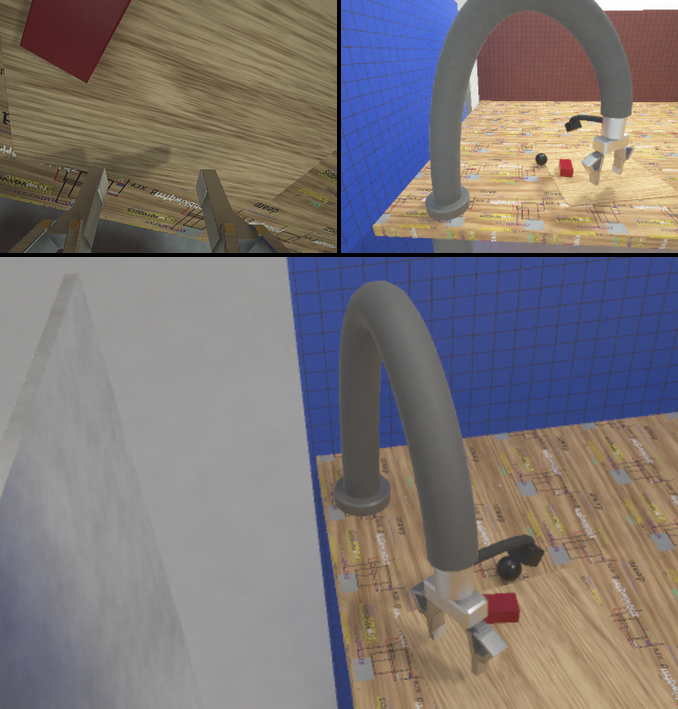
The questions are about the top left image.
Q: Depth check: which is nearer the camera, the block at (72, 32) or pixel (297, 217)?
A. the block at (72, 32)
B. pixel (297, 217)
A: A
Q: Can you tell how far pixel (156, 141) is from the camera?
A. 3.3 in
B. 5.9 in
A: B
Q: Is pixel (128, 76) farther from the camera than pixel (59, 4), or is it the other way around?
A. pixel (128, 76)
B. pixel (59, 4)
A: A
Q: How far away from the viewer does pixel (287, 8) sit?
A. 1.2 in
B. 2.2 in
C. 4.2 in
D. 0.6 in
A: C
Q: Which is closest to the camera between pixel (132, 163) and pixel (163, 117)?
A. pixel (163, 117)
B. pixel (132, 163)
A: A
